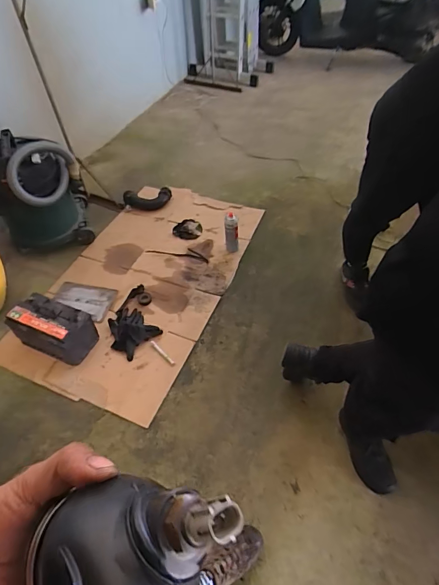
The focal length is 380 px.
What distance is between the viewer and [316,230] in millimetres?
2116

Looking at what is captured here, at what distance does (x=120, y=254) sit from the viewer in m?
1.958

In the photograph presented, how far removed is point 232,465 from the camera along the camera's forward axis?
1.308m

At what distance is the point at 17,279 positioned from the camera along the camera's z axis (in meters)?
1.918

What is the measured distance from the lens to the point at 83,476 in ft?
0.713

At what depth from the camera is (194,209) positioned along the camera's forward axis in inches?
87.01

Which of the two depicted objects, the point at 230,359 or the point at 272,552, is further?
the point at 230,359

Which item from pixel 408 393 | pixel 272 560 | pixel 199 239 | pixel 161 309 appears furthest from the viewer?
pixel 199 239

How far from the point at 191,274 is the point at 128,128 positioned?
1.428 m

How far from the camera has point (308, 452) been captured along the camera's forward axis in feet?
4.385

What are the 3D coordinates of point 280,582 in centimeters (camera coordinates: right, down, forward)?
(17.5, 83.5, 110.1)

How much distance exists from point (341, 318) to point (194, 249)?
31.54 inches

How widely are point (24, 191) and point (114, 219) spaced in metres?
0.559

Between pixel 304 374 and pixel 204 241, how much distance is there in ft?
3.112

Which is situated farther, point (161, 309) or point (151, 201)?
point (151, 201)

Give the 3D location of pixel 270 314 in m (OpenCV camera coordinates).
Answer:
(0.230, 0.099, 1.735)

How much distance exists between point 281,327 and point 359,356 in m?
0.459

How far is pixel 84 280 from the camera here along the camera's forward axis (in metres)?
1.845

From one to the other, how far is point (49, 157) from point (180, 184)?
86.8 cm

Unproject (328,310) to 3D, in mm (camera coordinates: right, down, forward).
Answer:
(488, 82, 1703)

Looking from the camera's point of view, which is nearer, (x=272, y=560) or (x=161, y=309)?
(x=272, y=560)

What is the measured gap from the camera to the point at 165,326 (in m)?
1.673

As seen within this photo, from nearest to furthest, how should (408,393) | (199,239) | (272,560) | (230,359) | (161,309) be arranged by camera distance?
(408,393) < (272,560) < (230,359) < (161,309) < (199,239)
